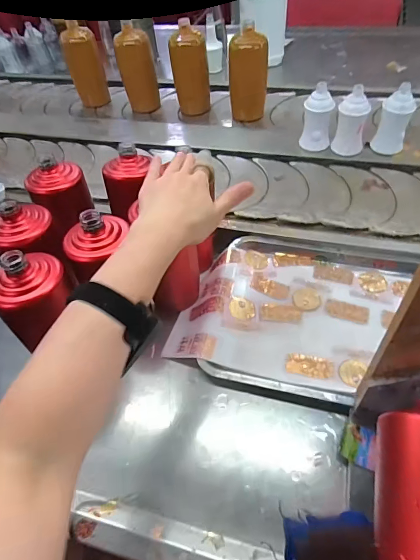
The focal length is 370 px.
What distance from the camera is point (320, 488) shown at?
0.406m

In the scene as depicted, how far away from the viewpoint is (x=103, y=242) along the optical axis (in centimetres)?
44.8

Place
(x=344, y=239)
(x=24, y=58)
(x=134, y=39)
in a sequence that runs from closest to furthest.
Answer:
(x=344, y=239) < (x=134, y=39) < (x=24, y=58)

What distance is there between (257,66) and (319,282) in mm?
533

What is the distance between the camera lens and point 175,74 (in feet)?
2.869

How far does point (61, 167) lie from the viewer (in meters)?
0.559

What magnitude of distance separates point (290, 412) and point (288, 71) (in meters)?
1.060

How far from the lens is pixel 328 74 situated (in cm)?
109.2

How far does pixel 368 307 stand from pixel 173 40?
0.725 meters

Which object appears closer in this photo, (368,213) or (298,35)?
(368,213)

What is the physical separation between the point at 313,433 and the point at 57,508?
0.303 metres

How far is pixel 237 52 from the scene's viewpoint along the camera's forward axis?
802 mm

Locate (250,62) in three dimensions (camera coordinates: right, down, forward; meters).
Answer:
(0.088, -0.473, 0.815)

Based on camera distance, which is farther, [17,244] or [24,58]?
[24,58]

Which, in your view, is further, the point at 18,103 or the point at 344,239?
the point at 18,103

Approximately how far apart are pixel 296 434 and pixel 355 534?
12.0cm

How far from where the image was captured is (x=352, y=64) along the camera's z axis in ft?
3.593

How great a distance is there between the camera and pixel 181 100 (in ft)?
2.975

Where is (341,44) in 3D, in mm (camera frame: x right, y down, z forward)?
(417, -747, 1189)

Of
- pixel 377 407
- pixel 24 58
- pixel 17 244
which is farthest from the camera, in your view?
pixel 24 58

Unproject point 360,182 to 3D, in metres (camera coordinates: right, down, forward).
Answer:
(0.283, -0.183, 0.704)

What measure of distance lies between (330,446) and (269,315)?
190 millimetres

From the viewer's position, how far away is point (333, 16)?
5.006 ft
